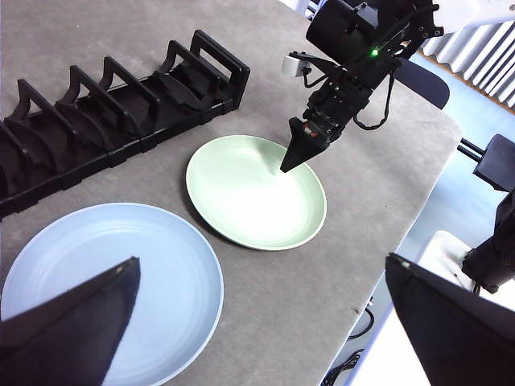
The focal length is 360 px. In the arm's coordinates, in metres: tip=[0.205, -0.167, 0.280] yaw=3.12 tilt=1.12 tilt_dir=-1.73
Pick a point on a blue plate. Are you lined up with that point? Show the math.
Blue plate: at (165, 289)
Where the gripper would land if it went straight down: below the picture
Error right in the picture ≈ -0.036 m
Error up in the picture ≈ 0.119 m
Picture right, in the arm's axes = (cos(yaw), sin(yaw)) = (cos(3.12), sin(3.12)) = (-1.000, 0.022)
Picture up, in the arm's axes = (-sin(yaw), cos(yaw)) = (-0.022, -1.000)
Move = error right * picture right + error up * picture up = -0.036 * (-1.000, 0.022) + 0.119 * (-0.022, -1.000) = (0.033, -0.120) m
Goal = tip + move = (0.205, -0.167) + (0.033, -0.120) = (0.238, -0.287) m
Distance to move = sqrt(0.033^2 + (-0.120)^2) = 0.124 m
Lined up (within 0.02 m)? 0.124 >= 0.02, so no
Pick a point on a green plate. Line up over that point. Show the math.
Green plate: at (241, 194)
Where the gripper would land if it went straight down: below the picture
Error right in the picture ≈ 0.040 m
Error up in the picture ≈ 0.276 m
Picture right, in the arm's axes = (cos(yaw), sin(yaw)) = (cos(3.12), sin(3.12)) = (-1.000, 0.022)
Picture up, in the arm's axes = (-sin(yaw), cos(yaw)) = (-0.022, -1.000)
Move = error right * picture right + error up * picture up = 0.040 * (-1.000, 0.022) + 0.276 * (-0.022, -1.000) = (-0.046, -0.275) m
Goal = tip + move = (0.205, -0.167) + (-0.046, -0.275) = (0.159, -0.442) m
Distance to move = sqrt((-0.046)^2 + (-0.275)^2) = 0.279 m
Lined up to begin with (within 0.02 m)? 0.279 >= 0.02, so no
